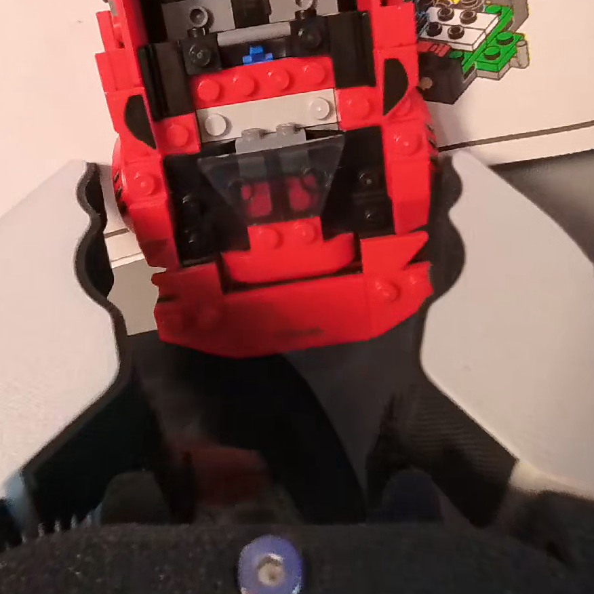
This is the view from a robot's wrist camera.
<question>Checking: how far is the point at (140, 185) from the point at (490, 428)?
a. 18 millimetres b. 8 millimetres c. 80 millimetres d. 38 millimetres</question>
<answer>c. 80 millimetres</answer>
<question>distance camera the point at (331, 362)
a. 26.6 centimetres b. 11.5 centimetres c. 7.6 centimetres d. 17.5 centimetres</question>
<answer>d. 17.5 centimetres</answer>
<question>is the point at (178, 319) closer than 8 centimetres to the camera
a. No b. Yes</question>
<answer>a. No</answer>
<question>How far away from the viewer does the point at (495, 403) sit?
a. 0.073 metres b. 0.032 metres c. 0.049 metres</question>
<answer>a. 0.073 metres</answer>
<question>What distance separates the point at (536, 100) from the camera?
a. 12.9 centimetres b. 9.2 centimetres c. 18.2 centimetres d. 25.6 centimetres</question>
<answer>a. 12.9 centimetres</answer>
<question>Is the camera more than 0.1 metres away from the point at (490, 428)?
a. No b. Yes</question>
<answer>a. No</answer>
